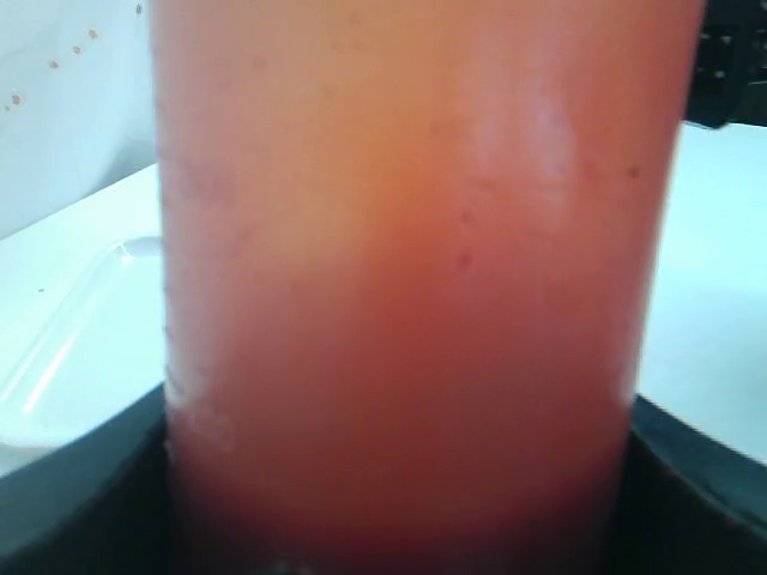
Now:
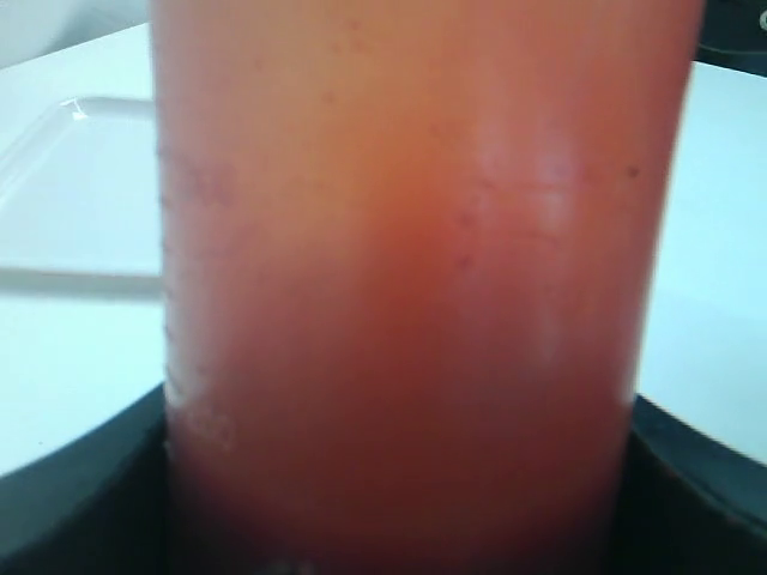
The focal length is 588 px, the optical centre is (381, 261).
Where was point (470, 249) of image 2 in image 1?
moved
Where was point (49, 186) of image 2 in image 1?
[99, 341]
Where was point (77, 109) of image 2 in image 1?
[124, 252]
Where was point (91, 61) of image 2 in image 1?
[135, 197]
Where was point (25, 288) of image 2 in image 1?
hidden
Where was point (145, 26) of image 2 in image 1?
hidden
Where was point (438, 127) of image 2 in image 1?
moved
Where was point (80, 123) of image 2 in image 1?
[127, 264]
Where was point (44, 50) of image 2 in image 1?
[92, 190]
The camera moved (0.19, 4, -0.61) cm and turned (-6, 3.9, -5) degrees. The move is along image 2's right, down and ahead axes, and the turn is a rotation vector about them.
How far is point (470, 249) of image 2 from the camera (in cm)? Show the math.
In image 1: it moved, so can't triangulate
Depth by eye ≈ 6.7 cm
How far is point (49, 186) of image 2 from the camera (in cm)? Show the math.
In image 1: (99, 341)
Lens distortion: small
With the camera's turn undone = (99, 341) rotated by (6, -3.9, 5) degrees = (47, 253)
Parallax in y = 253 - 186 = 67 px
Pixels from centre = 253 - 261 = -8 px
Depth = (focal length · move down - pixels from centre · move ahead) / parallax = (588 · 4 - (-8) · (-0.61)) / 67 = (2352 - 4.88) / 67 = 2347.12 / 67 = 35.0 cm
